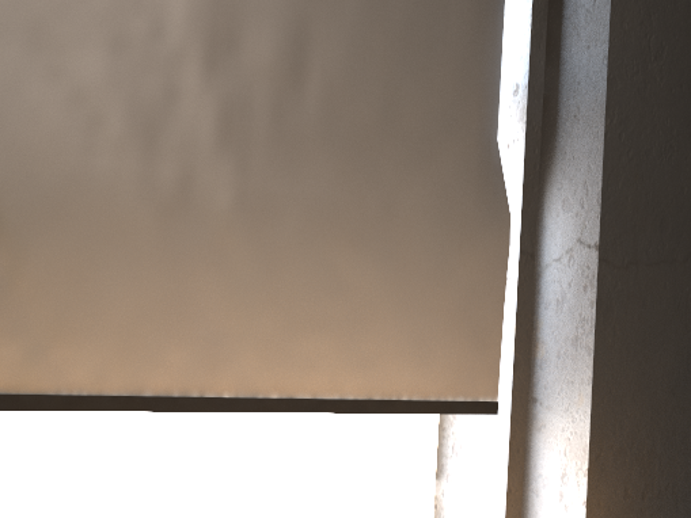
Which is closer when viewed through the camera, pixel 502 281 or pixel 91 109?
pixel 91 109

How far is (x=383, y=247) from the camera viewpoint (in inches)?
102

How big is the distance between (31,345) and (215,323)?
1.18ft

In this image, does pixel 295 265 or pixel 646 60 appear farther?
pixel 646 60

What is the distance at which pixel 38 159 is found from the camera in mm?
2203

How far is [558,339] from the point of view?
2713mm

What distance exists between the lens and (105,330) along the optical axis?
227 cm

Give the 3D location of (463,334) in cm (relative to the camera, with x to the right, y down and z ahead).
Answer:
(27, 17, 270)

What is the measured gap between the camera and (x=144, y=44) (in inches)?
91.3

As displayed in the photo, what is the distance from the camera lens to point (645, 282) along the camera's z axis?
8.84ft

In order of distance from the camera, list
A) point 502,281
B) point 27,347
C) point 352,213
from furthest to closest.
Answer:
point 502,281 → point 352,213 → point 27,347

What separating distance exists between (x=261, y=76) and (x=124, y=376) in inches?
26.0

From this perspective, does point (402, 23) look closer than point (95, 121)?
No

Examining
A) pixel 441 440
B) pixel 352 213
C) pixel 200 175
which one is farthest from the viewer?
pixel 441 440

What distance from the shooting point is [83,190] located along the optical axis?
7.36 feet

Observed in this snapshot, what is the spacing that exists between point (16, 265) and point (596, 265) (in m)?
1.22

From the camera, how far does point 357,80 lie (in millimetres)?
2566

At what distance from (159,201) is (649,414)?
1.20 meters

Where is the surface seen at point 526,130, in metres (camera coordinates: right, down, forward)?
(0.42, -0.30, 2.80)

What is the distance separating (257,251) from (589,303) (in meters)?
0.75

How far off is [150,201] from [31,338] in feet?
1.11

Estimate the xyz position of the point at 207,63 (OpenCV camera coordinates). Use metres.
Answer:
(-0.27, -0.39, 2.39)

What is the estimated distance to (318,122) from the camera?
251 centimetres
